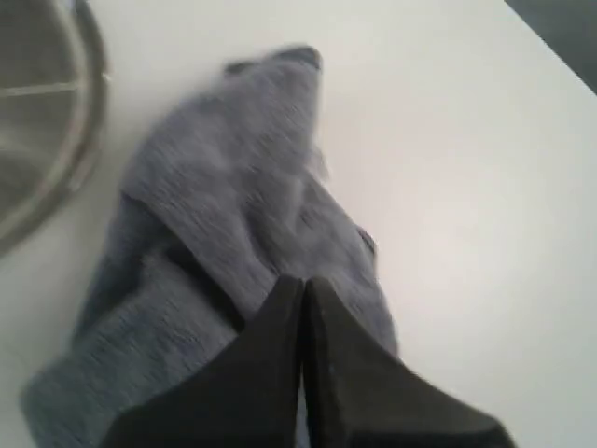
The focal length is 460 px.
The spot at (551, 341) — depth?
approx. 13.5 inches

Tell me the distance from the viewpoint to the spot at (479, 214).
approx. 13.6 inches

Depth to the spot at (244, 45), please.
approx. 13.2 inches

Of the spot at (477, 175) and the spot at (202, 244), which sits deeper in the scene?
the spot at (477, 175)

